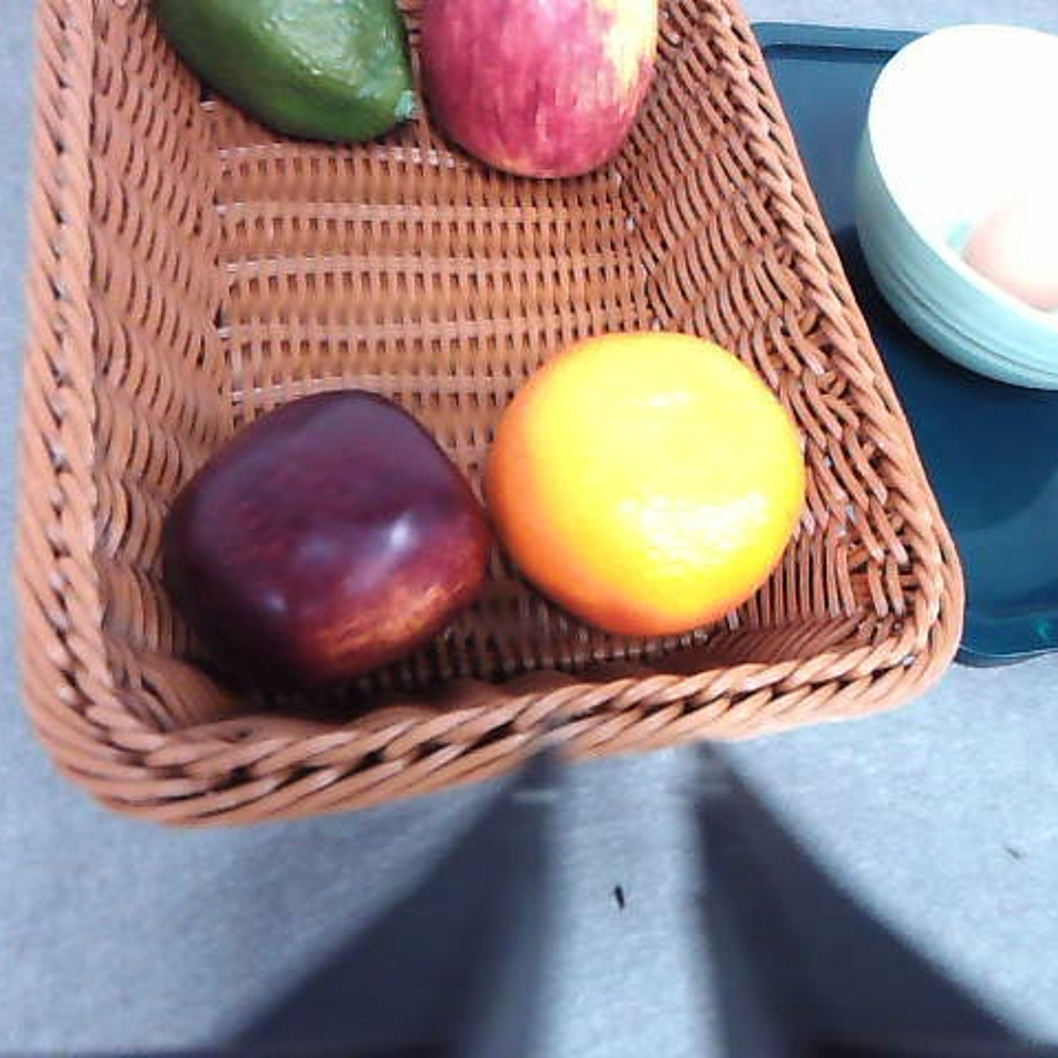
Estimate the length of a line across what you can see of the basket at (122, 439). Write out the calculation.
True size ≈ 19.7 cm
Opposite edges: (25, 413), (902, 413)
Size in pixels = 902 - 25 = 877 px
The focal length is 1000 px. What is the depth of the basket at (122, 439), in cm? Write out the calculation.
Depth = focal length · true size / size in pixels = 1000 · 19.7 / 877 = 22.5 cm
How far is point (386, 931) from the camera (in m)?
0.08
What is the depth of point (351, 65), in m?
0.29
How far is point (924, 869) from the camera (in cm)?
26.9
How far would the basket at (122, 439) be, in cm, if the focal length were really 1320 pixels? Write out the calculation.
Depth = focal length · true size / size in pixels = 1320 · 19.7 / 877 = 29.7 cm
